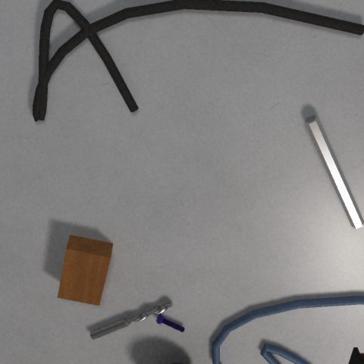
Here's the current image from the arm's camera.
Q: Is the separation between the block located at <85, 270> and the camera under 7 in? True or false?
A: False
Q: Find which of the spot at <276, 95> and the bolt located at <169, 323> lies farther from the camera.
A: The bolt located at <169, 323>
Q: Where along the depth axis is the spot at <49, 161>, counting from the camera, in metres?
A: ~0.332 m
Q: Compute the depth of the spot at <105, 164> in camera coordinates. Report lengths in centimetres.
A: ~33.4 cm
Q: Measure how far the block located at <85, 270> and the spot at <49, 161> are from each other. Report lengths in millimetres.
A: ~78 mm
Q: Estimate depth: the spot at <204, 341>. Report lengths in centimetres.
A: ~42.0 cm
